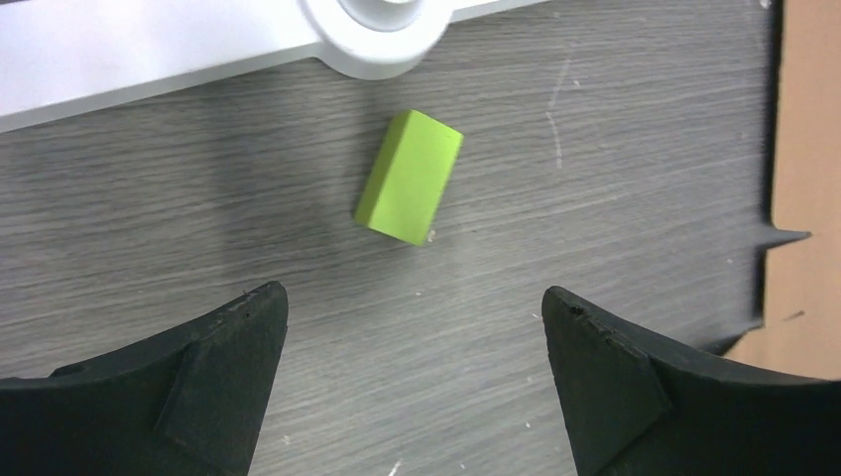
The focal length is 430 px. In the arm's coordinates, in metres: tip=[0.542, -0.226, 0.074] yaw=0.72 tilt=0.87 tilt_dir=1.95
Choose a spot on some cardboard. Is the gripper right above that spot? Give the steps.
Cardboard: pixel (792, 347)
Where the gripper would land: (375, 273)
Offset right in the image: about 0.317 m
Offset up in the image: about -0.073 m
Image right, in the arm's axes = (cos(yaw), sin(yaw)) = (cos(0.72), sin(0.72)) = (0.752, 0.659)
Image up, in the arm's axes = (-sin(yaw), cos(yaw)) = (-0.659, 0.752)
Move = offset right * image right + offset up * image up = 0.317 * (0.752, 0.659) + (-0.073) * (-0.659, 0.752) = (0.286, 0.154) m
Goal = tip + move = (0.542, -0.226) + (0.286, 0.154) = (0.828, -0.072) m
Length of the move = sqrt(0.286^2 + 0.154^2) = 0.325 m
Lined up (within 0.02 m)? 0.325 >= 0.02, so no
